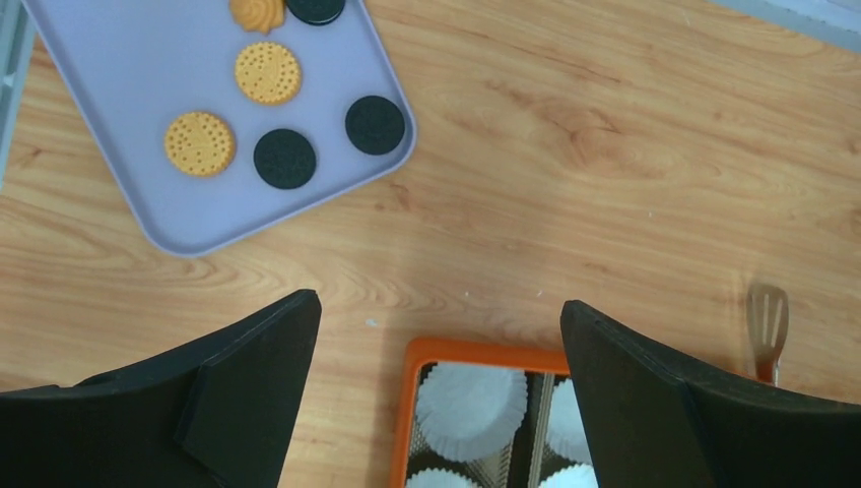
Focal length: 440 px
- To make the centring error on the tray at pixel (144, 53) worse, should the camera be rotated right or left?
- Right.
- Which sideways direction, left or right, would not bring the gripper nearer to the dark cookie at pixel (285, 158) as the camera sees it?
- Right.
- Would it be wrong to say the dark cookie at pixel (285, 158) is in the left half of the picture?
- No.
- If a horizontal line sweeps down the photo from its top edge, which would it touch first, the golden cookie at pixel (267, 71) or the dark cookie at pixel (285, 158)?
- The golden cookie.
